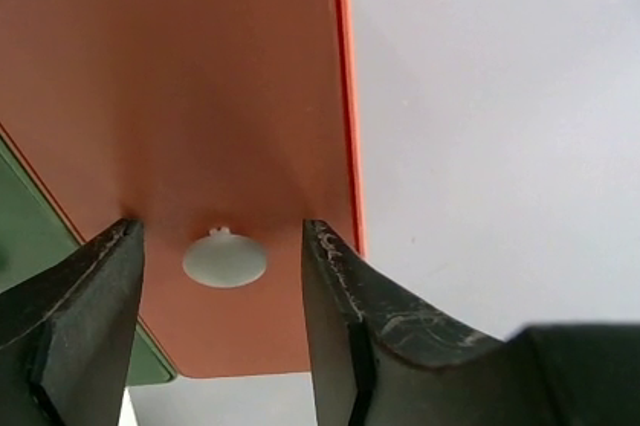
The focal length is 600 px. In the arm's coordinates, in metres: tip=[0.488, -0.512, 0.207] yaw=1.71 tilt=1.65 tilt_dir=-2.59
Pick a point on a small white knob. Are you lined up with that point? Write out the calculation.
Small white knob: at (222, 257)
Where the gripper would land if lowered vertically: (205, 233)
Error right in the picture ≈ 0.004 m
Error up in the picture ≈ -0.007 m
Picture right, in the arm's axes = (cos(yaw), sin(yaw)) = (cos(1.71), sin(1.71)) = (-0.139, 0.990)
Picture up, in the arm's axes = (-sin(yaw), cos(yaw)) = (-0.990, -0.139)
Move = error right · picture right + error up · picture up = 0.004 · (-0.139, 0.990) + (-0.007) · (-0.990, -0.139) = (0.006, 0.005) m
Goal = tip + move = (0.488, -0.512) + (0.006, 0.005) = (0.494, -0.507) m
Length of the move = √(0.006² + 0.005²) = 0.008 m
Lined up (within 0.02 m)? 0.008 < 0.02, so yes
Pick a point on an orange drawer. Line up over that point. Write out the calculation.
Orange drawer: at (147, 52)
Where the gripper would land if lowered vertically: (205, 233)
Error right in the picture ≈ -0.053 m
Error up in the picture ≈ -0.024 m (measured parallel to the ground, though from here the point appears above the landing spot)
Picture right, in the arm's axes = (cos(yaw), sin(yaw)) = (cos(1.71), sin(1.71)) = (-0.139, 0.990)
Picture up, in the arm's axes = (-sin(yaw), cos(yaw)) = (-0.990, -0.139)
Move = error right · picture right + error up · picture up = -0.053 · (-0.139, 0.990) + (-0.024) · (-0.990, -0.139) = (0.031, -0.049) m
Goal = tip + move = (0.488, -0.512) + (0.031, -0.049) = (0.519, -0.561) m
Length of the move = √(0.031² + (-0.049)²) = 0.058 m
Lined up before moving (within 0.02 m)? 0.058 ≥ 0.02, so no
